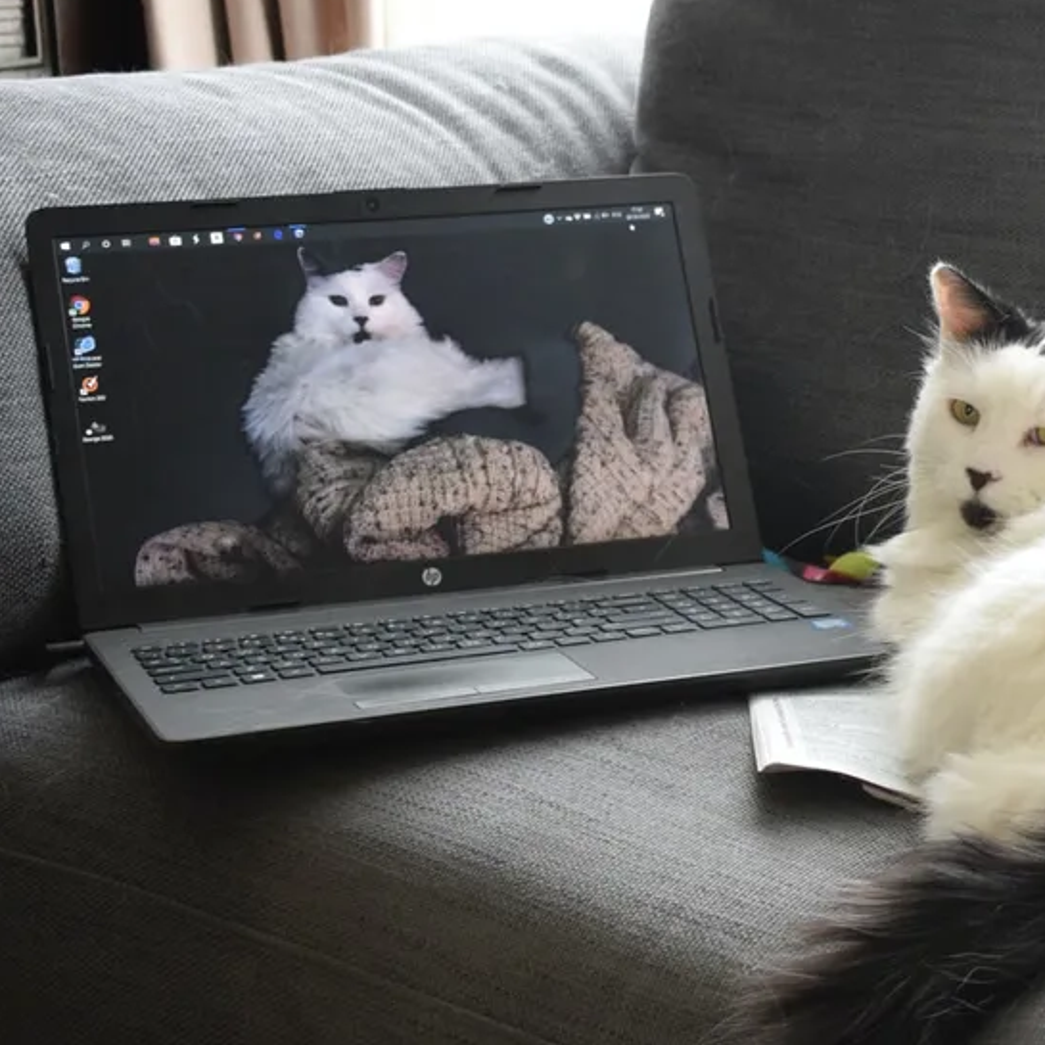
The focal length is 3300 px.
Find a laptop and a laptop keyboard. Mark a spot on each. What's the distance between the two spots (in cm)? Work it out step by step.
Laptop: pixel (411, 455), depth ≈ 171.5 cm
Laptop keyboard: pixel (453, 635), depth ≈ 165.4 cm
Difference in the image plane ≈ 9.8 cm
Depth difference = 171.5 − 165.4 = 6.1 cm
Distance = √(difference in the image plane² + depth difference²) = √(9.8² + 6.1²) = 11.5 cm
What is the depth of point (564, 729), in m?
1.586
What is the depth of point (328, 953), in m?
1.471
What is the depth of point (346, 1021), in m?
1.467
